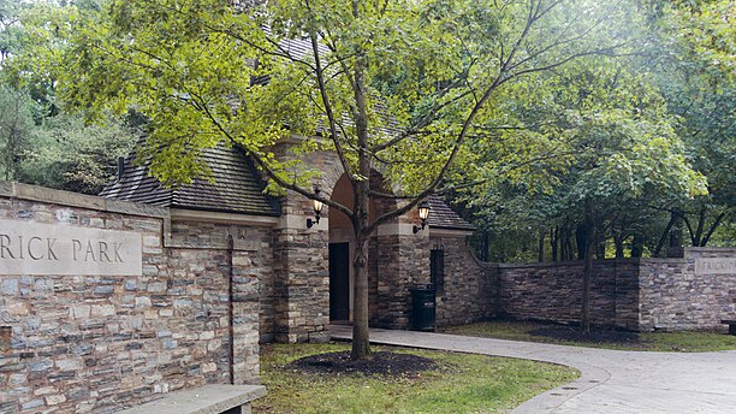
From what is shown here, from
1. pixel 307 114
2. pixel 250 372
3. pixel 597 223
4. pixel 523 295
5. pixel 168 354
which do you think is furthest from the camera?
pixel 523 295

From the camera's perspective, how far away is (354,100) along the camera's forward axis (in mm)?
10989

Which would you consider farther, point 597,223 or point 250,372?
point 597,223

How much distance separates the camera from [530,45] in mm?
10269

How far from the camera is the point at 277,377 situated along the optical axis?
9513mm

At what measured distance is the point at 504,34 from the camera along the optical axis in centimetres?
978

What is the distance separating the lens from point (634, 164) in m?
9.07

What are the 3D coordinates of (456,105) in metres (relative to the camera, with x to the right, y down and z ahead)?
(1.56, -1.80, 11.28)

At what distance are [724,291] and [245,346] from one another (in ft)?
49.3

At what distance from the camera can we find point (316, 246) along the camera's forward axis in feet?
47.2

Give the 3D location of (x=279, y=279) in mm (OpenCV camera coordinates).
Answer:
(-1994, 1640, 13943)

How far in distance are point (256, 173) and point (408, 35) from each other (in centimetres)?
693

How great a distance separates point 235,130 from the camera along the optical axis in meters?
9.86

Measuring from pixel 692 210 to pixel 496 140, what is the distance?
7.46m

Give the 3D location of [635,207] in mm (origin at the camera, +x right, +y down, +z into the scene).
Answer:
(6270, 26, 15090)

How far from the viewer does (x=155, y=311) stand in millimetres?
6700

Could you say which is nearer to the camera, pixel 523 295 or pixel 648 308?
pixel 648 308

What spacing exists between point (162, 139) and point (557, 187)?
378 inches

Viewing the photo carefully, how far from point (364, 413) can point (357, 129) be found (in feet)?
16.6

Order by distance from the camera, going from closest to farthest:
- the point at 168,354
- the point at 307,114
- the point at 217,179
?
1. the point at 168,354
2. the point at 307,114
3. the point at 217,179

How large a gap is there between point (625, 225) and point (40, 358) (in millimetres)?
15949

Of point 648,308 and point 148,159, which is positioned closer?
point 148,159

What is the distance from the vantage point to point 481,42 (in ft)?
30.4
